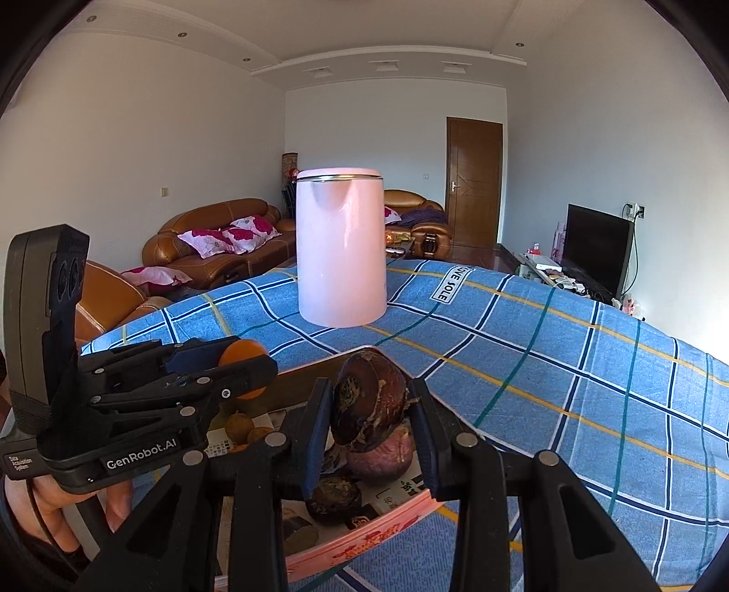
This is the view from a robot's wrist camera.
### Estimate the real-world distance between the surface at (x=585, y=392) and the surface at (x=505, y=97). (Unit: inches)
It comes to 187 inches.

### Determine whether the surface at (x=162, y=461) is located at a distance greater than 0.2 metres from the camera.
no

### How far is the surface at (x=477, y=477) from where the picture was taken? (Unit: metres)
Its depth is about 0.06 metres.

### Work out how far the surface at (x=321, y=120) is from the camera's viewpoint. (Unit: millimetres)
Looks like 3620 millimetres.

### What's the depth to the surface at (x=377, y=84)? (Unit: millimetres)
About 3226 millimetres.

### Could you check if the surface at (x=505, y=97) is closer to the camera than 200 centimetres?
no

